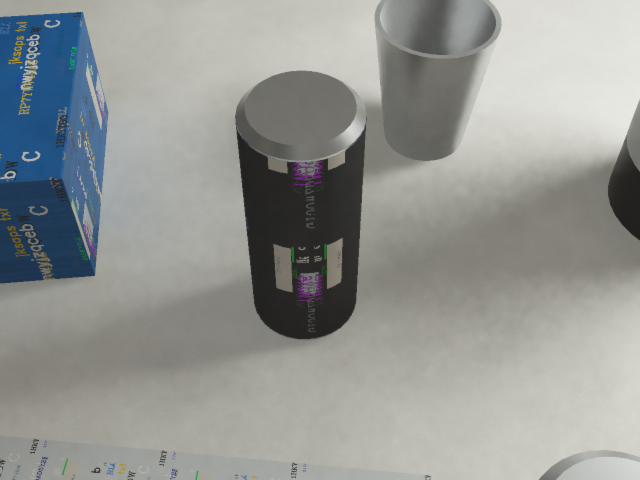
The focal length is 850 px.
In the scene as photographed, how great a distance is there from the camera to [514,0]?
0.613m

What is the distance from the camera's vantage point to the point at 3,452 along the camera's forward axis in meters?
0.389

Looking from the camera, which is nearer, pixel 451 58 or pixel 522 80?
pixel 451 58

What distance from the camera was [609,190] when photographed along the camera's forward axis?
489 mm

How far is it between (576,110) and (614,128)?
0.086 feet

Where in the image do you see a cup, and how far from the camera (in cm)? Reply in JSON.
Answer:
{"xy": [430, 82], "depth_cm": 45.3}

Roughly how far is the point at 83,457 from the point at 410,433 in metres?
0.150

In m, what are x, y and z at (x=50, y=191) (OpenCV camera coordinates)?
(-0.127, -0.023, 0.401)

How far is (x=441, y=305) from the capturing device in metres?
0.442

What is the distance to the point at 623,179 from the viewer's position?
18.36 inches

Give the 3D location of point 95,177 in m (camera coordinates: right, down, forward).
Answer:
(-0.126, -0.035, 0.476)

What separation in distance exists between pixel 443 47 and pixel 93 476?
0.307 meters

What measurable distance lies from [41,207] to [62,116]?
0.048 metres

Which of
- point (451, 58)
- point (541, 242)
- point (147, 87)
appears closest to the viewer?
point (451, 58)

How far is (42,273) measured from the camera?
17.61 inches

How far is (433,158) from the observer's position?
1.667 ft

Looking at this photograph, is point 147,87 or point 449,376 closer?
point 449,376

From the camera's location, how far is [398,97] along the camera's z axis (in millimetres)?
474
